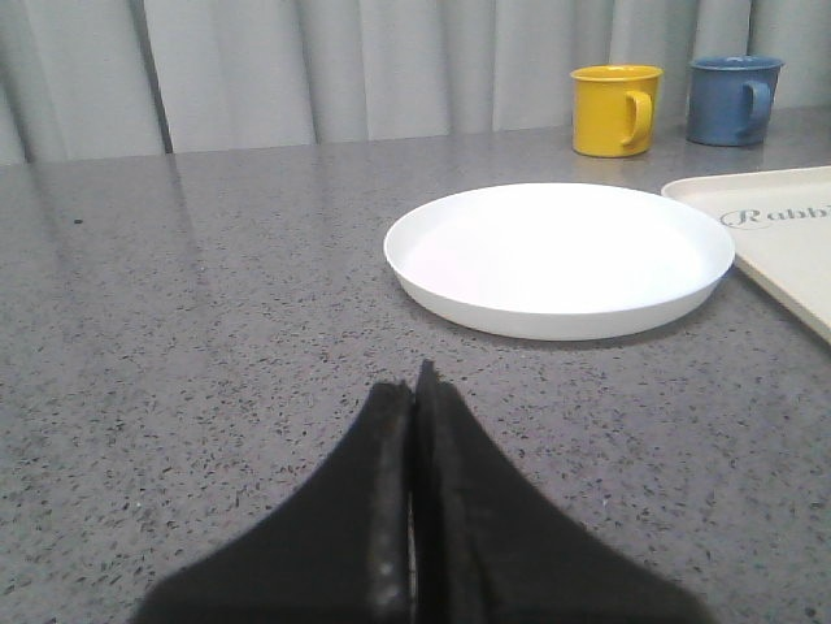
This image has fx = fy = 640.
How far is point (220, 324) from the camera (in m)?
0.329
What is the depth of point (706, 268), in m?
0.329
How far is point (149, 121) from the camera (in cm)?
66.7
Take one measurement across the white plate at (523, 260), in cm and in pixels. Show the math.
Real size ≈ 17.3 cm
Edges: (388, 261), (731, 261)
Size in pixels = 731 - 388 = 343 px
